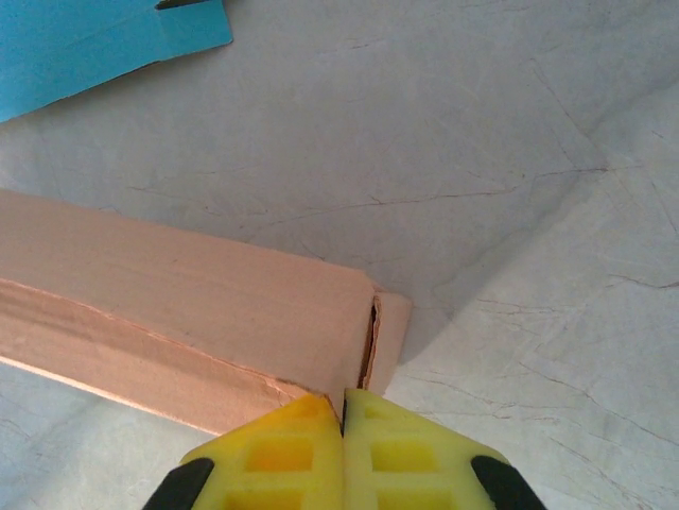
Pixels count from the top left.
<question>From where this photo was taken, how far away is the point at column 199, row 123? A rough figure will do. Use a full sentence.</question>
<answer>The picture puts the point at column 199, row 123 at a depth of 9 in.</answer>
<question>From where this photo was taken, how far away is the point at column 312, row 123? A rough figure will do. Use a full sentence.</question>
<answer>The picture puts the point at column 312, row 123 at a depth of 8 in.</answer>
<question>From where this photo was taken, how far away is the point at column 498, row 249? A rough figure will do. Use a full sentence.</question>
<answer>The picture puts the point at column 498, row 249 at a depth of 7 in.</answer>
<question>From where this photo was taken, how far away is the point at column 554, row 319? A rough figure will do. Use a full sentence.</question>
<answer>The picture puts the point at column 554, row 319 at a depth of 7 in.</answer>
